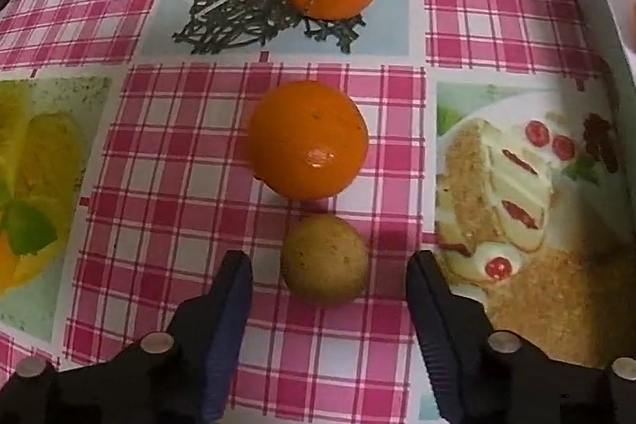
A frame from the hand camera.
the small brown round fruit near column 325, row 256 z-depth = 11 cm
